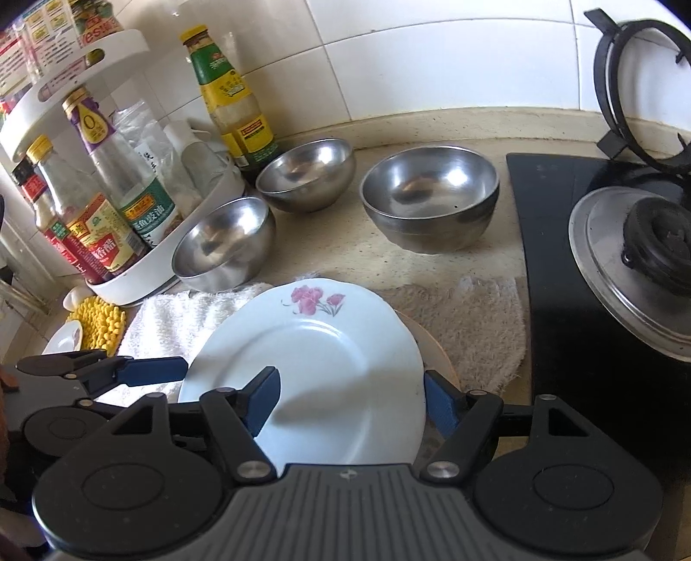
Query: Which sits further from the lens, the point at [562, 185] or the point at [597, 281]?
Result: the point at [562, 185]
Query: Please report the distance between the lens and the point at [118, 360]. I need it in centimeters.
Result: ~16.7 cm
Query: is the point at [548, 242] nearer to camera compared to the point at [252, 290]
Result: yes
